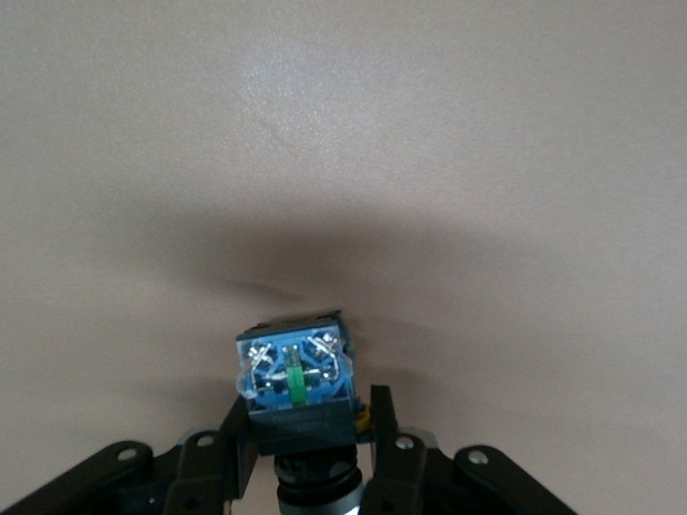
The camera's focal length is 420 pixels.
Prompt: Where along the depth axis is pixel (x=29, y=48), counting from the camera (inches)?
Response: The camera is 5.8 inches from pixel (x=29, y=48).

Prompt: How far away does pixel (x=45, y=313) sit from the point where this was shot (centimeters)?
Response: The camera is 16.7 centimeters from pixel (x=45, y=313).

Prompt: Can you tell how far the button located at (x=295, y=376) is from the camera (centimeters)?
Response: Looks like 13.2 centimeters.

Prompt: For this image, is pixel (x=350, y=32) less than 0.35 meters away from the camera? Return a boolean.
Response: True

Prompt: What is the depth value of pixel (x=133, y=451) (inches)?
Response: Estimated at 4.4 inches.

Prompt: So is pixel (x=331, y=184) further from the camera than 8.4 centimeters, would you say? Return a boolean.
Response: True

